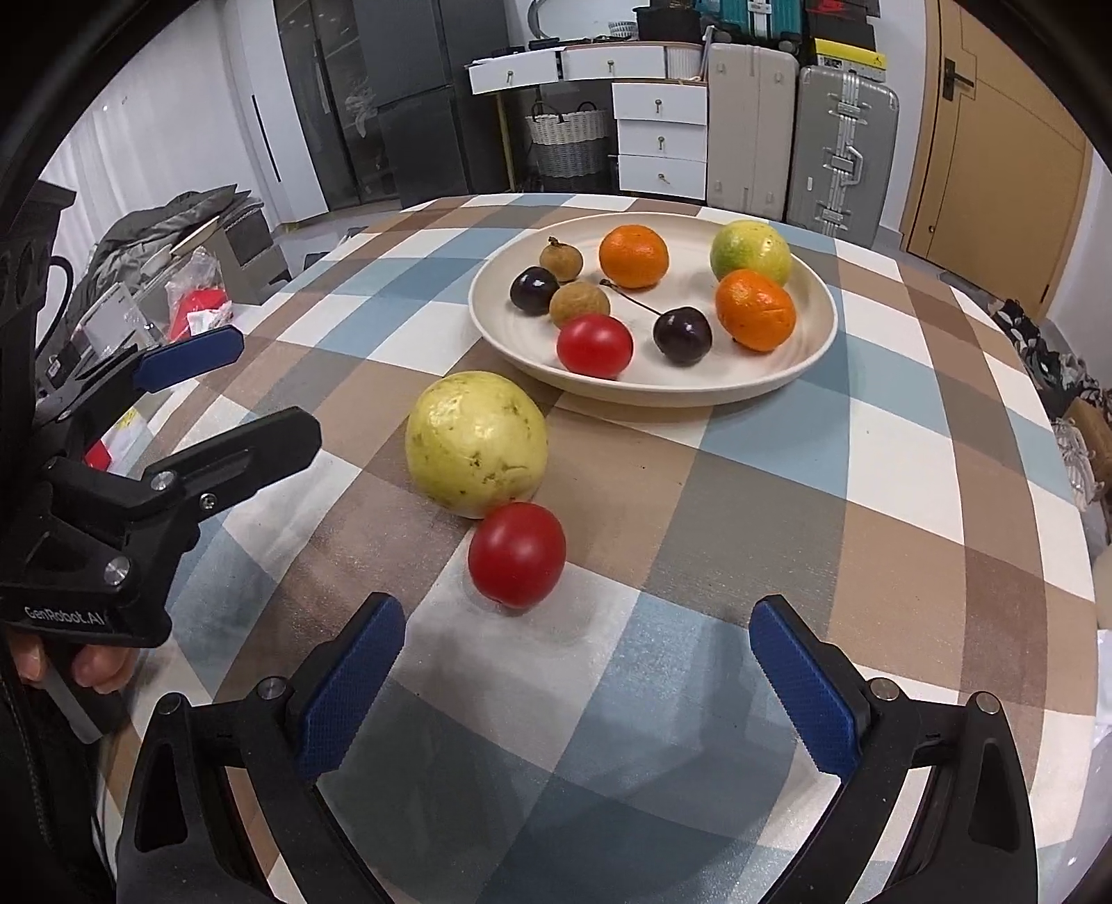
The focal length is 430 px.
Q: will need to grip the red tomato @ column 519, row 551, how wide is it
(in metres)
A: About 0.032 metres.
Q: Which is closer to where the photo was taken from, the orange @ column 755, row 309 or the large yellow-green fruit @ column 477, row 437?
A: Going with the large yellow-green fruit.
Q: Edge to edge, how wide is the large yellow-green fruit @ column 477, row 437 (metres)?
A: Looks like 0.053 metres.
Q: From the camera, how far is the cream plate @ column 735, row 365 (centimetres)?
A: Depth: 21.7 centimetres.
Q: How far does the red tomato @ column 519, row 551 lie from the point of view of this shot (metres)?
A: Somewhere near 0.137 metres.
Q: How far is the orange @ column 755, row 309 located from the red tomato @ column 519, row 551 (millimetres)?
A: Roughly 167 millimetres.
